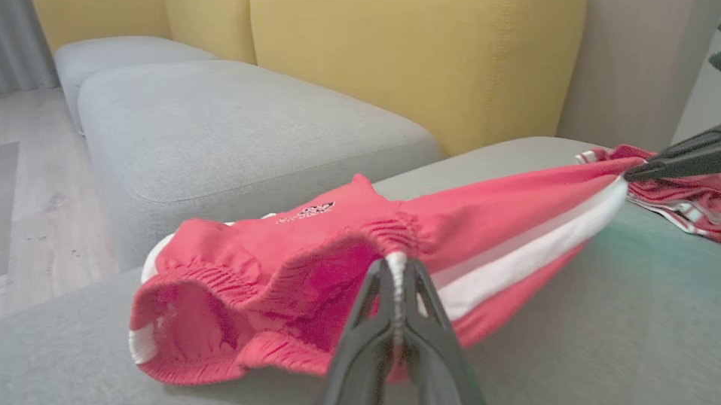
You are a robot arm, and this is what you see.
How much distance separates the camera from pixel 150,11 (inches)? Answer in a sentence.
The camera sees pixel 150,11 at a depth of 90.9 in.

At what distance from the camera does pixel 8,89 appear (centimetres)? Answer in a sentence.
The z-distance from the camera to pixel 8,89 is 269.5 cm.

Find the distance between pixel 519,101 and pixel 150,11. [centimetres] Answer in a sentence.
The distance from pixel 519,101 to pixel 150,11 is 236.9 cm.

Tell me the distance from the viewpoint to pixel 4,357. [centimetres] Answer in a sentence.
From where the picture was taken, pixel 4,357 is about 22.8 cm away.

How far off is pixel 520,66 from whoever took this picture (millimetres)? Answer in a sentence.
Pixel 520,66 lies at roughly 691 mm from the camera.

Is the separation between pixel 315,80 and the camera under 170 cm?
Yes.

